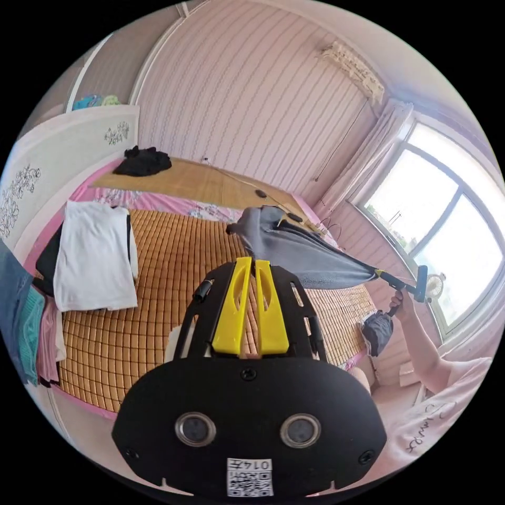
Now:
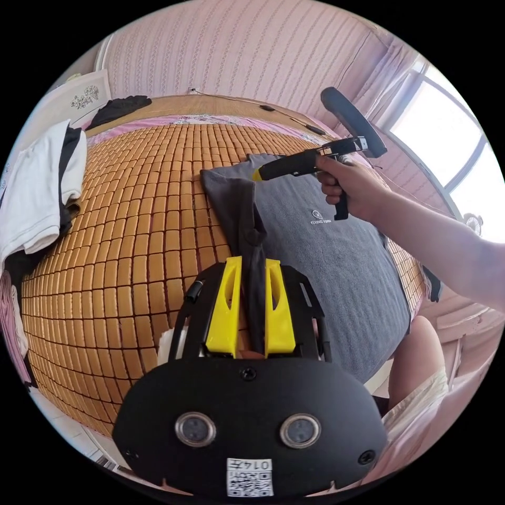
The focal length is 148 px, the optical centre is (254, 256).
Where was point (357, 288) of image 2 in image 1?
hidden
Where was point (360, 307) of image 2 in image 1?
hidden
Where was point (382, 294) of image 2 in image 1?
hidden
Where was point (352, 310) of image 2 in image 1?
hidden
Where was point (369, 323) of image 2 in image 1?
hidden
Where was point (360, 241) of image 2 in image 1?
hidden
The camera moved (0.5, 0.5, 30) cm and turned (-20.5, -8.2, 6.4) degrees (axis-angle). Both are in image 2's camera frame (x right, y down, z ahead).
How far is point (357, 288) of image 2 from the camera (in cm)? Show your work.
In image 1: hidden, so can't triangulate
Estimated depth ≈ 24.0 cm
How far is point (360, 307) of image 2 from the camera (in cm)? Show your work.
In image 1: hidden, so can't triangulate
Estimated depth ≈ 22.3 cm
